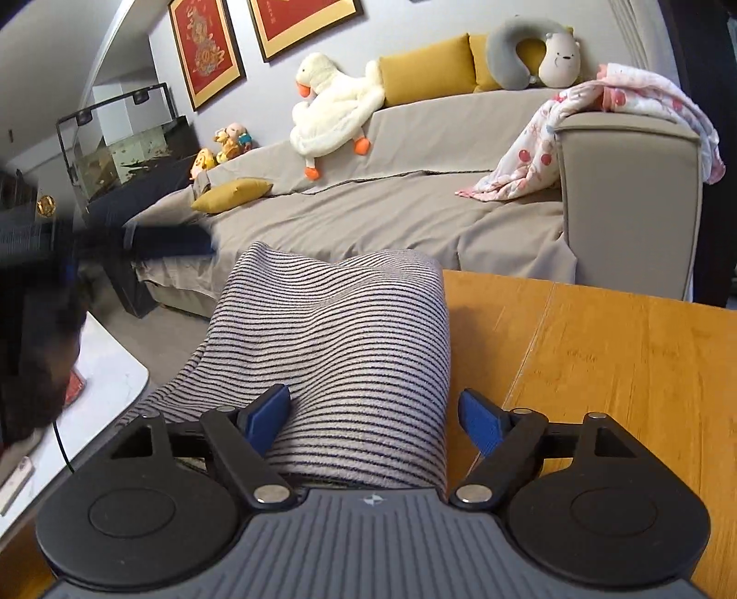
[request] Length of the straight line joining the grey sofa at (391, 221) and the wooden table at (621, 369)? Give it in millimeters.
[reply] 637 mm
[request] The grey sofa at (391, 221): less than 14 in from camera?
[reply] No
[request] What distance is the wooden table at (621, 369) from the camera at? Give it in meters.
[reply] 0.177 m
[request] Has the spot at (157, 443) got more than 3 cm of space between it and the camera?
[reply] Yes
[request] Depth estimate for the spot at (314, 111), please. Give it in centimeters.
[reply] 133.4 cm
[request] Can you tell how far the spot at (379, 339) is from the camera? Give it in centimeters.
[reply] 13.3 cm
